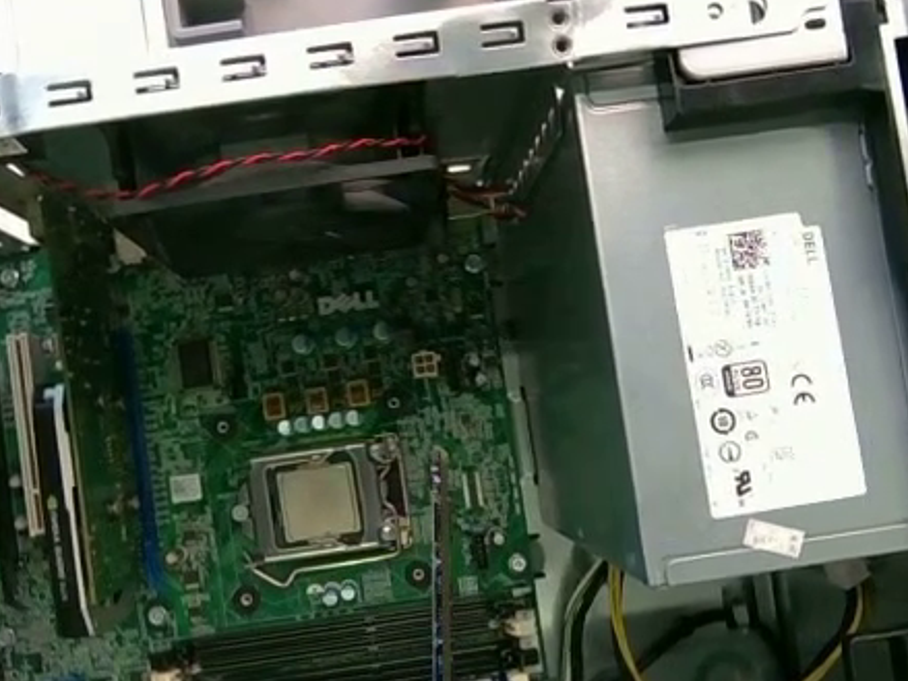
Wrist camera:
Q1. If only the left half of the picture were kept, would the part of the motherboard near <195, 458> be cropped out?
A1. No.

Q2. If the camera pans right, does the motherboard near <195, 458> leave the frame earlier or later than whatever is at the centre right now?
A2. Earlier.

